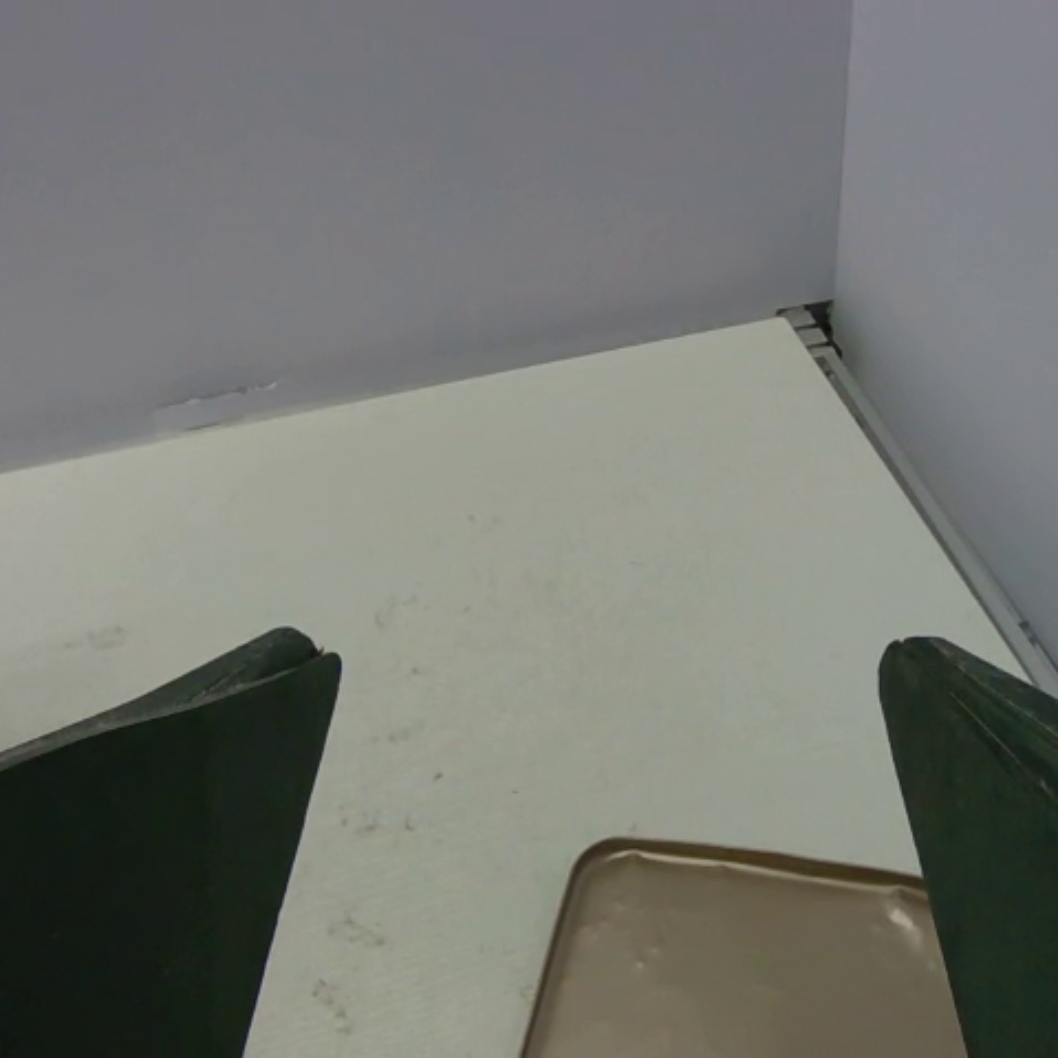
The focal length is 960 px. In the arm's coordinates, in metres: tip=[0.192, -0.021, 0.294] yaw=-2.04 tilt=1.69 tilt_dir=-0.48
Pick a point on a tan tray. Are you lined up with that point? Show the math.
Tan tray: pixel (735, 953)
Going straight down, the gripper lands: below the image
Error right in the image ≈ 0.023 m
Error up in the image ≈ 0.076 m
Image right, in the arm's axes = (cos(yaw), sin(yaw)) = (cos(-2.04), sin(-2.04)) = (-0.452, -0.892)
Image up, in the arm's axes = (-sin(yaw), cos(yaw)) = (0.892, -0.452)
Move = error right × image right + error up × image up = 0.023 × (-0.452, -0.892) + 0.076 × (0.892, -0.452) = (0.057, -0.055) m
Target = tip + move = (0.192, -0.021) + (0.057, -0.055) = (0.249, -0.076) m
Distance to move = √(0.057² + (-0.055)²) = 0.079 m
Lined up (within 0.02 m)? 0.079 ≥ 0.02, so no
